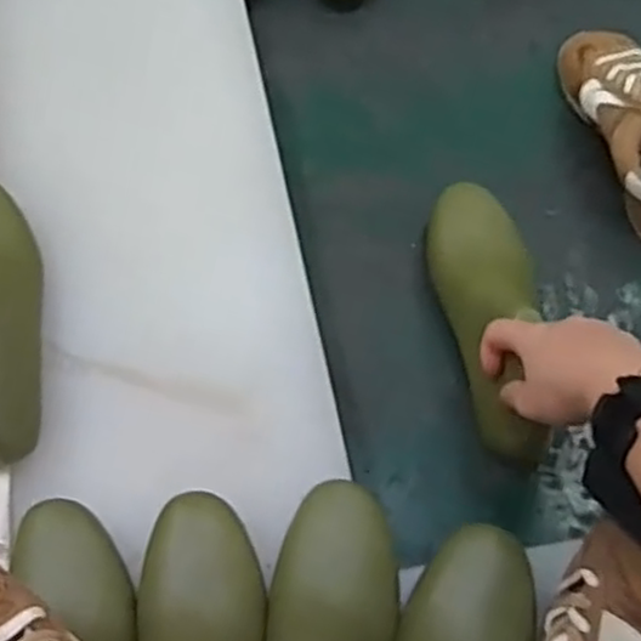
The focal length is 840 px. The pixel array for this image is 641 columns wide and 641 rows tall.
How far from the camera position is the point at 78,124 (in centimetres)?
69.6

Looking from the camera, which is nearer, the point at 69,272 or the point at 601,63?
the point at 69,272

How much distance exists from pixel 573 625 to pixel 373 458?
0.190 m

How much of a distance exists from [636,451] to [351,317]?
0.290 m

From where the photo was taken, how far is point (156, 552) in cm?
49.2

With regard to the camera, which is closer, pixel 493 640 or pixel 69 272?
pixel 493 640

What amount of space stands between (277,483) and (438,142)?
14.17 inches

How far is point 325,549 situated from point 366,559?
2.6 centimetres

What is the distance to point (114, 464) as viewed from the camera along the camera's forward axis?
0.556m

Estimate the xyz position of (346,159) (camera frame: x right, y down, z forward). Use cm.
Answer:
(2.0, -13.5, 74.5)

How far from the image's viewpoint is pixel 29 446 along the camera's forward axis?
542 mm

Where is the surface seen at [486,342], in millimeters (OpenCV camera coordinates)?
(109, 17, 574)

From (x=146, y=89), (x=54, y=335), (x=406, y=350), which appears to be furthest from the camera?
(x=146, y=89)

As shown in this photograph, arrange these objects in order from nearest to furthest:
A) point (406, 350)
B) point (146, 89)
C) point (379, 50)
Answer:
1. point (406, 350)
2. point (146, 89)
3. point (379, 50)

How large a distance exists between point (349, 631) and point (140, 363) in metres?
0.244

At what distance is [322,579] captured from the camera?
0.494 meters

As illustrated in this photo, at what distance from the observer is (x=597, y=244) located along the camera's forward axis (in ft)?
2.360

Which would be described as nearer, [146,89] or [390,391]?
[390,391]

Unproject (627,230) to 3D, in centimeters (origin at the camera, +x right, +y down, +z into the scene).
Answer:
(24.8, -7.0, 72.3)

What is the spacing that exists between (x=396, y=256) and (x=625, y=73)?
23.6 cm

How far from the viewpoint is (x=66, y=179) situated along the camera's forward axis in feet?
2.191

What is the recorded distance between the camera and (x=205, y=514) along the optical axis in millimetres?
506

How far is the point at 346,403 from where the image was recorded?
0.631m
